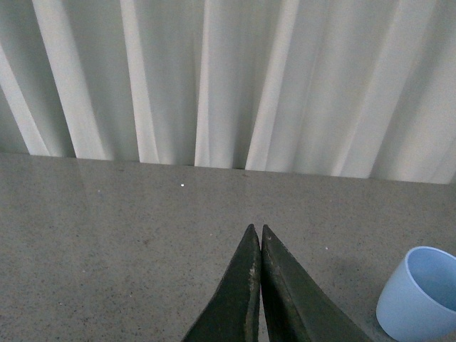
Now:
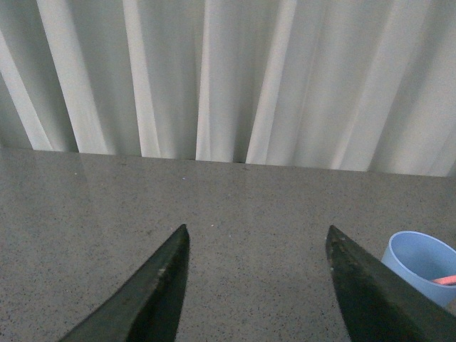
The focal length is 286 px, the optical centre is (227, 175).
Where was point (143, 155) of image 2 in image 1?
[141, 161]
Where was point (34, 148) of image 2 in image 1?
[30, 153]
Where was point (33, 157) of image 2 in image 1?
[29, 163]
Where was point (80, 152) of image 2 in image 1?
[78, 157]
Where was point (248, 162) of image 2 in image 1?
[247, 168]
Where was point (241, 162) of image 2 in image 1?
[241, 168]
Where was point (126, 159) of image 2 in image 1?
[124, 164]
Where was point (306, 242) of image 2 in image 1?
[306, 252]
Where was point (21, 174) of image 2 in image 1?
[16, 180]
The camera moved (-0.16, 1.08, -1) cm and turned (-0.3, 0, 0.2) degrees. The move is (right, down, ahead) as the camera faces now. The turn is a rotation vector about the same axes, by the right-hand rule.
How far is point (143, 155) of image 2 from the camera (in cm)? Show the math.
In image 1: (141, 161)
Lens distortion: small
Without the rotation = (141, 161) rotated by (0.3, 0, -0.2) degrees = (141, 160)
Disparity in y = 160 − 155 = 5 px, too small to triangulate
Depth ≈ 69.2 cm
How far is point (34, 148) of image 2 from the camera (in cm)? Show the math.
In image 1: (30, 153)
Lens distortion: small
Without the rotation = (30, 153) rotated by (0.3, 0, -0.2) degrees = (30, 152)
Disparity in x = 30 − 34 = -4 px, too small to triangulate
Depth ≈ 71.5 cm
